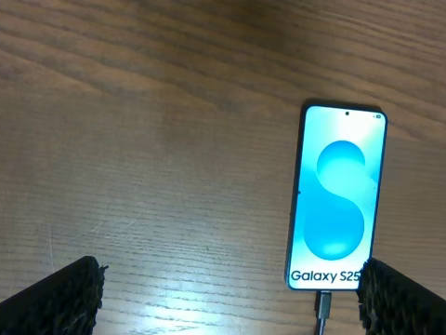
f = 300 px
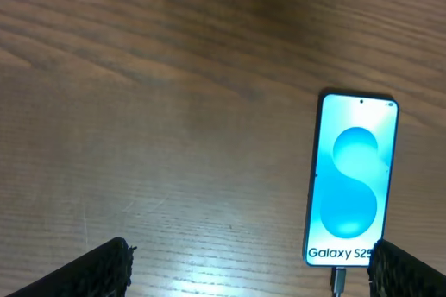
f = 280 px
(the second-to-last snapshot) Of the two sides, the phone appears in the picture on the right.
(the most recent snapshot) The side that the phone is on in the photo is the right.
